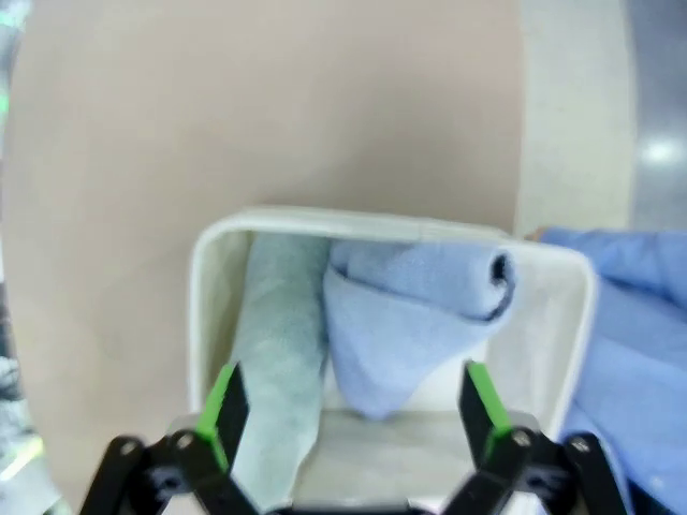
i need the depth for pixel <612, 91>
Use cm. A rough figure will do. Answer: 121 cm.
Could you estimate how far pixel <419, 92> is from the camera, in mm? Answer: 351 mm.
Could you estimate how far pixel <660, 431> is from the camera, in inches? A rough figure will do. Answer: 10 in.
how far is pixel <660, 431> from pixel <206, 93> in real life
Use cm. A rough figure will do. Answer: 55 cm.
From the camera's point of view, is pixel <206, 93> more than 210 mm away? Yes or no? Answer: Yes.
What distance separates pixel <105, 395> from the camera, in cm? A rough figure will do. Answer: 39 cm.
